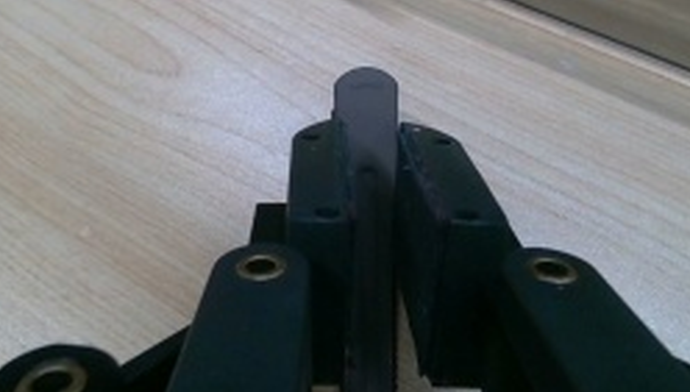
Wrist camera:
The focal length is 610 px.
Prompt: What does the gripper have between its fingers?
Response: A dark strip with a rounded end.

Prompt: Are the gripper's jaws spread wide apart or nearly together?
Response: The jaws are nearly together, with only a narrow gap between them.

Prompt: In terms of depth, which comes first from the camera: the spot at pixel 271,65 or the thin dark flat strip at 365,98?
Response: thin dark flat strip at 365,98

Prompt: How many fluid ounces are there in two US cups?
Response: There are 16 US fluid ounces in two US cups.

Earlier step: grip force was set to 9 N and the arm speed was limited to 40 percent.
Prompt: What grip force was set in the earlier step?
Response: The grip force was set to 9 N.

Prompt: Tell me how far it is between the thin dark flat strip at 365,98 and the spot at pixel 271,65. Report lengths in centimetres. Digits only.
Response: 3.9

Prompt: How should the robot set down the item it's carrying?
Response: Lower it slowly until it rests on the surface, then open the jaws gently so it doesn't drop or tip.

